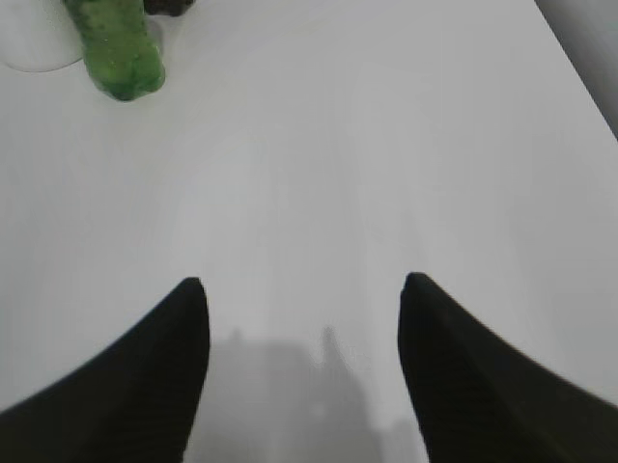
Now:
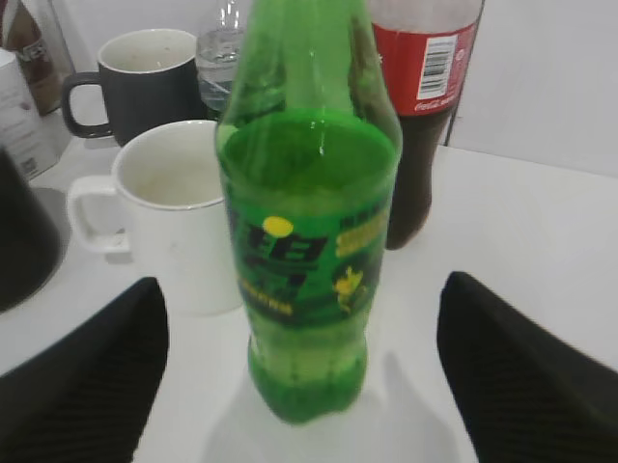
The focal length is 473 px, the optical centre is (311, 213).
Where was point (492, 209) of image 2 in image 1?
out of view
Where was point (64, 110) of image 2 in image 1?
out of view
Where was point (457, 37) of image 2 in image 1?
out of view
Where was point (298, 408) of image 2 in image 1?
[121, 86]
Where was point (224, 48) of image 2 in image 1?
out of view
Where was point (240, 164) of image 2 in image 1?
out of view
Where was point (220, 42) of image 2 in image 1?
out of view
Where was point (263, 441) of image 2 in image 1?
[105, 108]
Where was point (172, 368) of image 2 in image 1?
[38, 94]
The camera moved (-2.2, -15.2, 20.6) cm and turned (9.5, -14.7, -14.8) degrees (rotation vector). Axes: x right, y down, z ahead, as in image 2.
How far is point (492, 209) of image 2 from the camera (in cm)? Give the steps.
In image 1: out of view, so can't triangulate
Depth by eye ≈ 34.9 cm
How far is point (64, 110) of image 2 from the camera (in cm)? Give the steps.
In image 1: out of view, so can't triangulate
Depth by eye ≈ 39.3 cm
